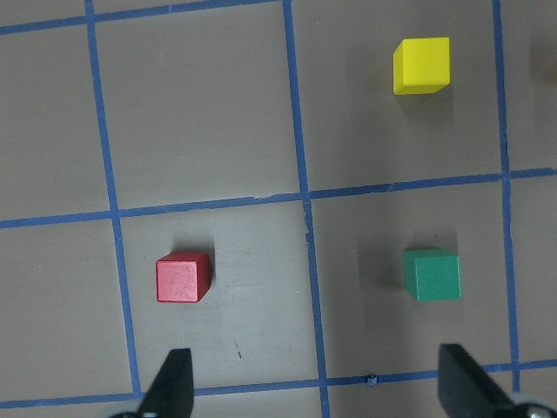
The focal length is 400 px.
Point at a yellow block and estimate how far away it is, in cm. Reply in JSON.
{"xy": [422, 58], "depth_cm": 42.7}
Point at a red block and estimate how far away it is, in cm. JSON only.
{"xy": [183, 272], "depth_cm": 45.4}
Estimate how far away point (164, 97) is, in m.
0.49
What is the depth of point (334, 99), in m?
0.48
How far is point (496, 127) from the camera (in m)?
0.48
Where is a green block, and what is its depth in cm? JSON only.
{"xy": [432, 274], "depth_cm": 44.5}
